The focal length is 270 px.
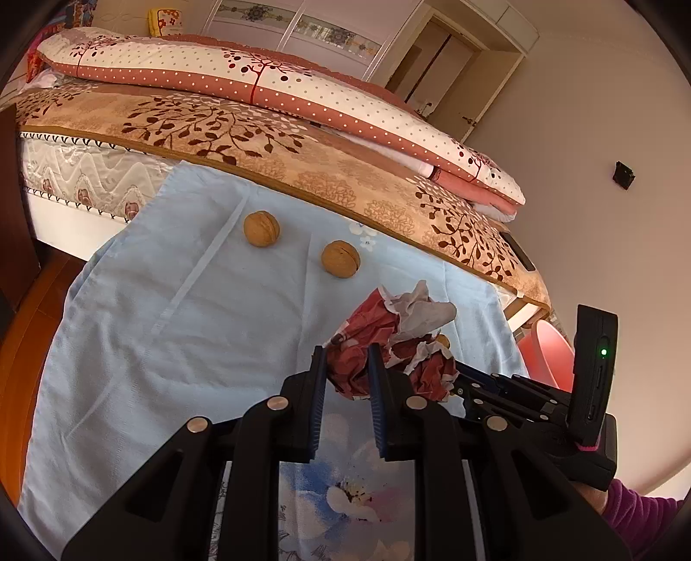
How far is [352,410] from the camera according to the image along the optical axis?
0.181m

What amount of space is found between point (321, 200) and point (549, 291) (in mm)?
1544

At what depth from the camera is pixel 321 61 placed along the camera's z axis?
1.789 m

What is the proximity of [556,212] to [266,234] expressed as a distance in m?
1.839

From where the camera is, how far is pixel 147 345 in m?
0.135

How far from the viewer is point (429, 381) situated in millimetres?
132

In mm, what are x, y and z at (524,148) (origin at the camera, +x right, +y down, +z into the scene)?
(1436, -1098, 1579)

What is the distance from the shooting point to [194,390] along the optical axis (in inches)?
5.36

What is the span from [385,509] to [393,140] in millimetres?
670

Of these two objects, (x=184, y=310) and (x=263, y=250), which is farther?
(x=263, y=250)

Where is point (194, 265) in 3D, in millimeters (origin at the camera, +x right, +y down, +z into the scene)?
(-125, -16, 193)

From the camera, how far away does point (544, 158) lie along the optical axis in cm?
139.1

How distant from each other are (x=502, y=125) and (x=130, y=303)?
2.752m

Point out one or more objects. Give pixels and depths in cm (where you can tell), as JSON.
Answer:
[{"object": "light blue cloth", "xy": [173, 324], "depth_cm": 15.5}, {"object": "purple sleeve", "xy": [639, 514]}]

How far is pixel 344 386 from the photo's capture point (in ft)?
0.412

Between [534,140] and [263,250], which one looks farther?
[534,140]

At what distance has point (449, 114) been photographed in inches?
99.33

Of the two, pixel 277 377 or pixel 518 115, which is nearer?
pixel 277 377
